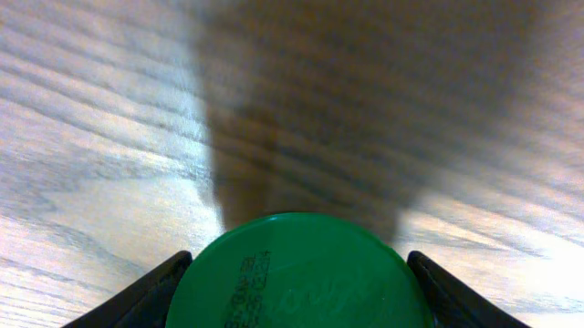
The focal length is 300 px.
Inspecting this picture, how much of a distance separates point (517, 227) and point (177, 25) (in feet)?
0.44

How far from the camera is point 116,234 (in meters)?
0.12

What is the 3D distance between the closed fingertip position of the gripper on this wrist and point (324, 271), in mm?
19

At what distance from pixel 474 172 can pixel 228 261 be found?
84 millimetres

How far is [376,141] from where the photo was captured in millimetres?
95

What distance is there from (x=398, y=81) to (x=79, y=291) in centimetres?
16.2

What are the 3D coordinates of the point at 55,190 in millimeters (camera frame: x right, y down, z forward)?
(-90, 10, 110)

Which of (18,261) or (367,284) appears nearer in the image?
(367,284)

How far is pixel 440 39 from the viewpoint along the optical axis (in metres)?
0.08

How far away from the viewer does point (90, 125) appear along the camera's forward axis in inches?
3.82

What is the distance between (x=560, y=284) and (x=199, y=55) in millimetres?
164

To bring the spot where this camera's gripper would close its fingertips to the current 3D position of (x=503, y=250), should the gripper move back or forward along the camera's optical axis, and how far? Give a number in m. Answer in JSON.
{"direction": "forward", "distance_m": 0.019}

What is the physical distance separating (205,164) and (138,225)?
0.04 m

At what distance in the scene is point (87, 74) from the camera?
89mm

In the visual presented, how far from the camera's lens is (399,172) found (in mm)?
100

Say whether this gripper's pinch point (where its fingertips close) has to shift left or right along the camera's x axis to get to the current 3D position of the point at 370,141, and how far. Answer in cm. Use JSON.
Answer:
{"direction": "right", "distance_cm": 2.5}

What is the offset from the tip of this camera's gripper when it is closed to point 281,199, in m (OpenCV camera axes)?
(-0.004, -0.021, 0.013)

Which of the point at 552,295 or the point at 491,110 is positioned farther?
the point at 552,295

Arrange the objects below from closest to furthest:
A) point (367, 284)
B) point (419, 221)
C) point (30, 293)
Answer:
point (367, 284) < point (419, 221) < point (30, 293)

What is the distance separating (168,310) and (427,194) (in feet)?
0.29

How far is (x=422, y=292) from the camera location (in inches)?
3.10

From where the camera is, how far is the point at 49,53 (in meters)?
0.09

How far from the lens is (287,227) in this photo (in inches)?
3.40

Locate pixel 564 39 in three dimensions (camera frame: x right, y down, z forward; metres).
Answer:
(0.072, -0.033, 0.079)

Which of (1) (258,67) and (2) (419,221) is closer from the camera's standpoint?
(1) (258,67)

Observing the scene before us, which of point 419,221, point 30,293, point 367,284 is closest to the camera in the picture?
point 367,284

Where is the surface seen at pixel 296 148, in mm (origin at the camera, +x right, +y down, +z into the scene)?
(1, -5, 98)
